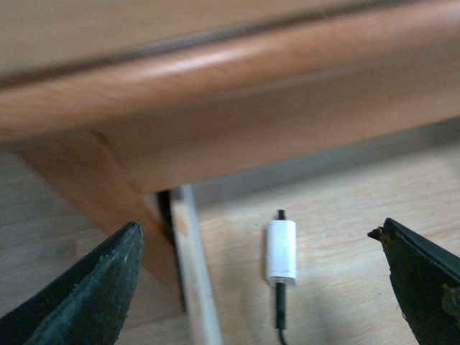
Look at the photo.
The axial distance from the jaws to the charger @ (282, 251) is 9.3 centimeters.
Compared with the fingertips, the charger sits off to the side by 3.4 centimeters to the right.
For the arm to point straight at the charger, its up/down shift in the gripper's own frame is 9.9 centimeters down.
